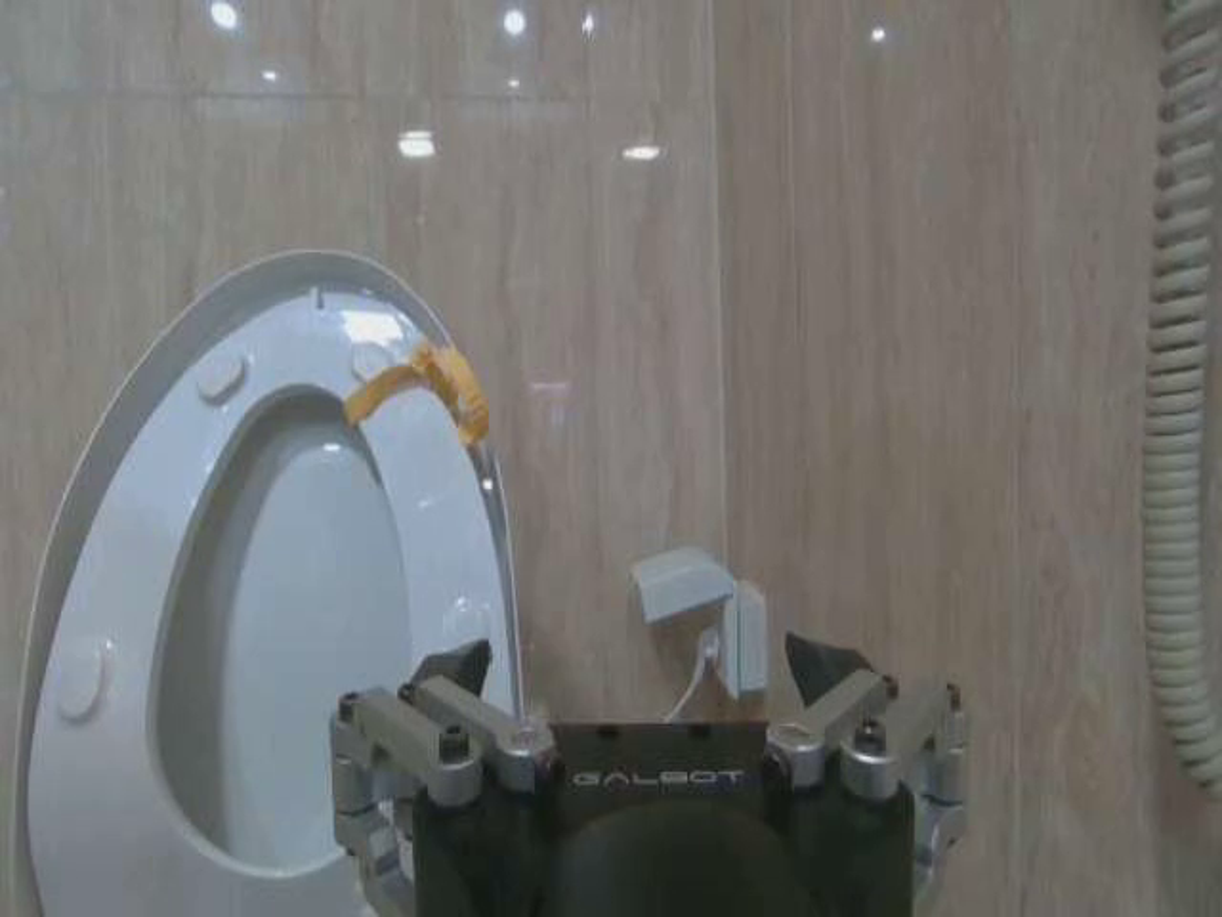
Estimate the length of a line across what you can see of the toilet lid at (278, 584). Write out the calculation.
Physical size ≈ 37.1 cm
Edges: (41, 584), (510, 584)
Apparent size = 510 - 41 = 469 px
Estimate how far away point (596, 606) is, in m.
0.883
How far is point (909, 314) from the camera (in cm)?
46.5
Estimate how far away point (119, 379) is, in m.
0.794
